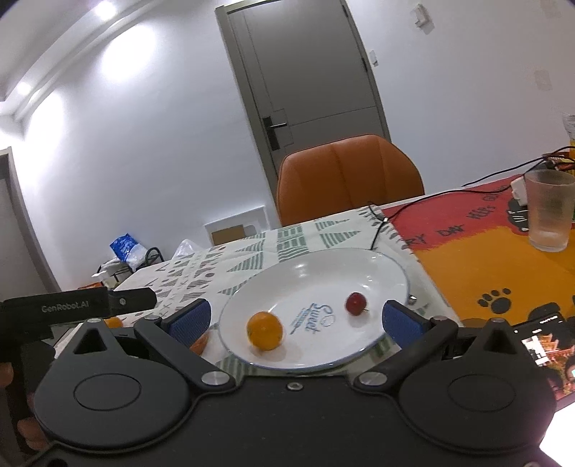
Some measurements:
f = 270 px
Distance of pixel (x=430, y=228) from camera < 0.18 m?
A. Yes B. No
B
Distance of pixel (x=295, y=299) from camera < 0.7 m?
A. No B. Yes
B
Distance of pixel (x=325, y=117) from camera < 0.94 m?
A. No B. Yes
A
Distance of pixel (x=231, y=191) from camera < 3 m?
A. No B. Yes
B
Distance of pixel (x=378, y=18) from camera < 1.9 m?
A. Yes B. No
A
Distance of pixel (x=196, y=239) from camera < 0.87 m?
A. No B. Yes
A
